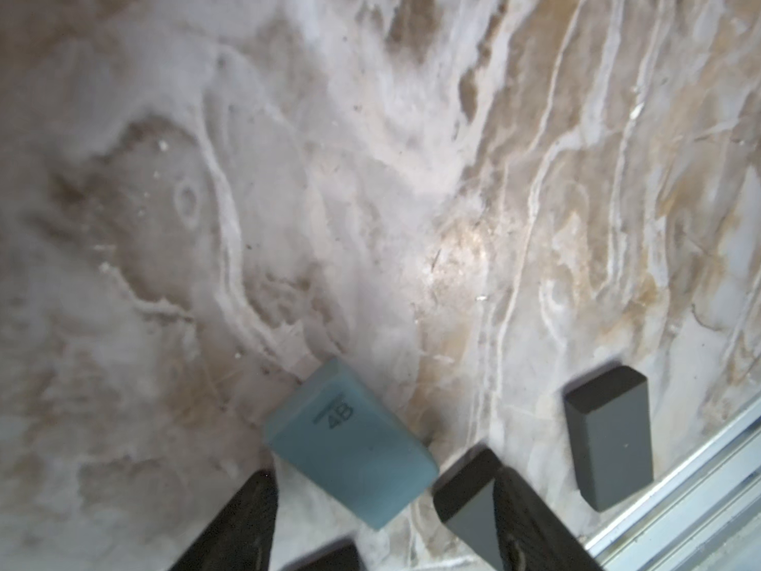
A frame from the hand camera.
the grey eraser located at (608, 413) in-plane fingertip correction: 0.070 metres right / 0.007 metres up
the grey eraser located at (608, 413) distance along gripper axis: 0.018 metres
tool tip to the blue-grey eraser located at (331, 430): 0.025 metres
